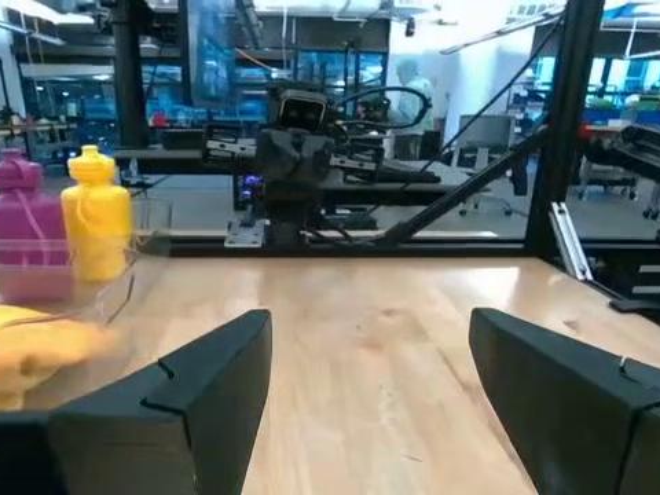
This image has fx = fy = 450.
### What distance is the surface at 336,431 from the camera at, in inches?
That's 13.2 inches.

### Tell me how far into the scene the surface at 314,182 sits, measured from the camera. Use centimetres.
Roughly 59.3 centimetres.

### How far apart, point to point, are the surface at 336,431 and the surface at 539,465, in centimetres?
approx 27.5 centimetres

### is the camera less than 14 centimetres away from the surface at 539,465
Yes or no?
Yes

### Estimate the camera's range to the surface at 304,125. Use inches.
The surface at 304,125 sits about 24.1 inches away.

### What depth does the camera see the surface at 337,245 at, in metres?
Approximately 0.746 metres.

